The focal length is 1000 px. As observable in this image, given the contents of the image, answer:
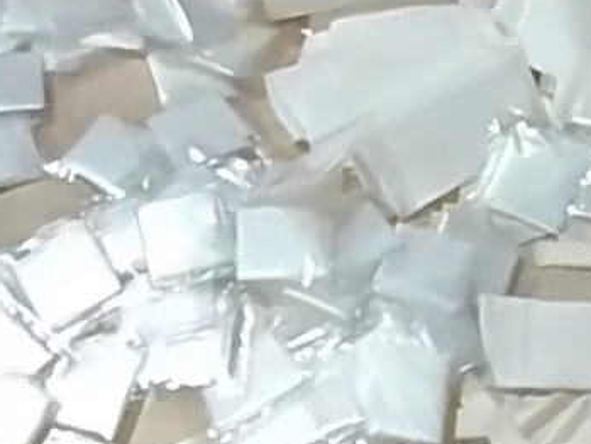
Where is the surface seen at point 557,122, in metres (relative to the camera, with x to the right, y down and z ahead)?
(0.130, -0.049, 0.490)

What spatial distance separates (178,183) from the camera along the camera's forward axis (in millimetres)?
474

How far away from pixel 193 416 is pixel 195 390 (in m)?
0.011

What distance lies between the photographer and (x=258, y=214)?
17.86 inches

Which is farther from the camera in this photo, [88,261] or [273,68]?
[273,68]

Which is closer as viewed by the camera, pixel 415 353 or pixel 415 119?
pixel 415 353

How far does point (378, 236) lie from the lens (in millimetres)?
454

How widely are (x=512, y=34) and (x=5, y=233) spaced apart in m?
0.266

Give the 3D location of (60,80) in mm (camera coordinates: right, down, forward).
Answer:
(-121, -73, 516)

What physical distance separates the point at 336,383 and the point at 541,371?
9.1 cm

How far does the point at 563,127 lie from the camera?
0.488m

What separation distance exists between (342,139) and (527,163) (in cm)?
9.1

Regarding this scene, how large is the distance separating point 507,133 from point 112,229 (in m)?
0.194

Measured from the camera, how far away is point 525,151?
481mm

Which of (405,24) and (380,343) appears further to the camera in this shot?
(405,24)

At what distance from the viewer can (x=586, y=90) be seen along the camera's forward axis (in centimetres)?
48.3

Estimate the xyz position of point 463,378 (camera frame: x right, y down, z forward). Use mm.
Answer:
(72, 67, 429)

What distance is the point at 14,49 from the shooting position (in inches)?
20.46

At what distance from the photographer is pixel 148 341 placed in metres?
0.434

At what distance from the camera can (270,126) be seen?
1.640 ft

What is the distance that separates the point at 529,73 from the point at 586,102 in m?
0.033
